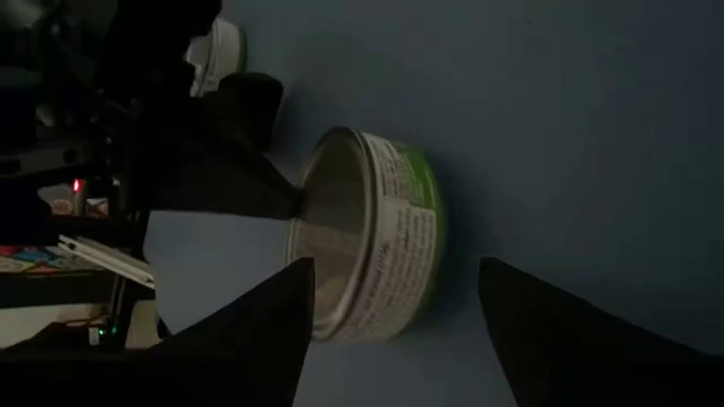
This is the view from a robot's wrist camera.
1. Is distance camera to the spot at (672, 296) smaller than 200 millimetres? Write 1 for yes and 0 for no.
1
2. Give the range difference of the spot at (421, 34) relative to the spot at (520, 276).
86 millimetres
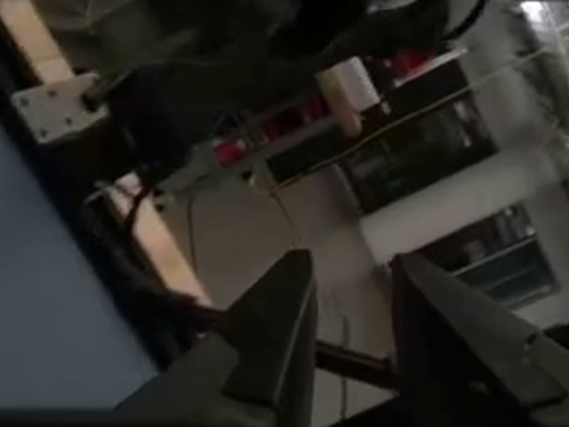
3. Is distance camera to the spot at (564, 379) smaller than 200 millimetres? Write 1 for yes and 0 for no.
1
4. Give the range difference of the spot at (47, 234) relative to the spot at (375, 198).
-4322 millimetres
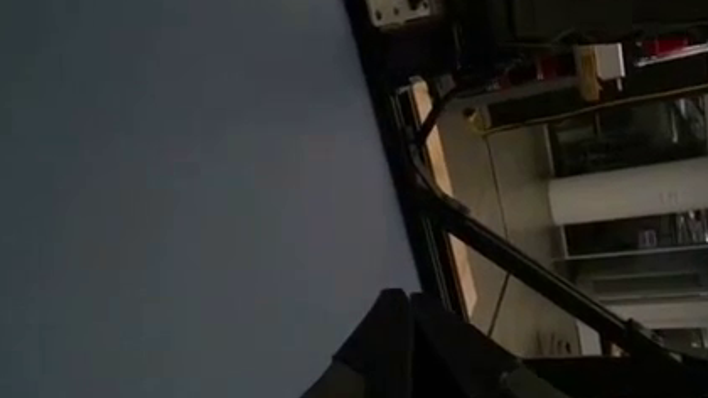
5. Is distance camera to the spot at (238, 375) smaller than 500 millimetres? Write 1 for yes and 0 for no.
1
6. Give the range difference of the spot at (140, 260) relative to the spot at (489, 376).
189 millimetres
